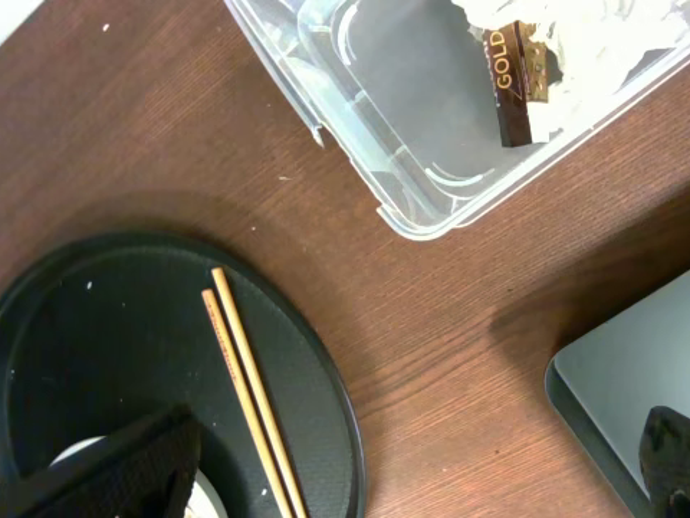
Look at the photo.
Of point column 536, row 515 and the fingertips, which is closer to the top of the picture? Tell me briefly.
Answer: The fingertips are closer to the top edge than point column 536, row 515.
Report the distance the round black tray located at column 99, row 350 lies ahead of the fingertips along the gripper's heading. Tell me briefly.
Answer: Roughly 25.0 cm ahead of the tips.
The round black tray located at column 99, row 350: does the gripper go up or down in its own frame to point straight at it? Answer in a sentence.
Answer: You'd move down.
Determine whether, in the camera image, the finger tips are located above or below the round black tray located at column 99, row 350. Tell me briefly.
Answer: The finger tips appear below the round black tray located at column 99, row 350 in the camera image.
